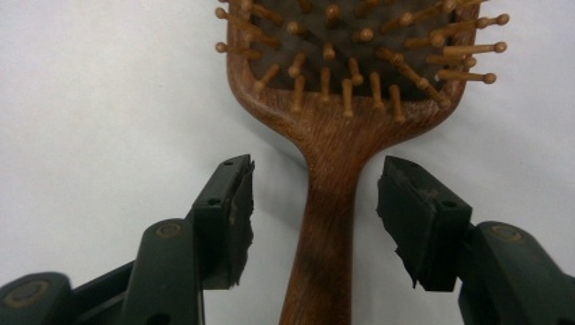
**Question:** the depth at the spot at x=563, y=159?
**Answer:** I'd say 11.5 centimeters.

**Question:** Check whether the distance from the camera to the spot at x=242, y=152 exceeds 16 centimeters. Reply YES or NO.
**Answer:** NO

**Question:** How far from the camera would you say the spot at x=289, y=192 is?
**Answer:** Close to 12.0 centimeters.

